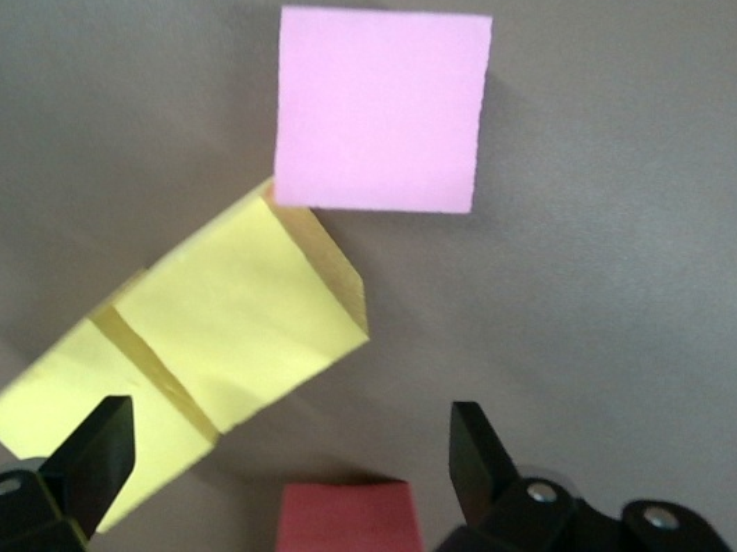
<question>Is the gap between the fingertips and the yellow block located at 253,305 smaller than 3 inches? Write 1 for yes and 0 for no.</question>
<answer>1</answer>
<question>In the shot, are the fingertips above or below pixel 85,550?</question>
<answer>above</answer>
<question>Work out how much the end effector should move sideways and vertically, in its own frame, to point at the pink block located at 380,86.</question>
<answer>right 1.0 inches; up 4.1 inches</answer>
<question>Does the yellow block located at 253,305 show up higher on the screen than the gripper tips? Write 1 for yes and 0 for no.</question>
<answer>1</answer>
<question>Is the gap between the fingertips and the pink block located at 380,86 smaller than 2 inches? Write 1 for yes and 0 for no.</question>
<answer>0</answer>
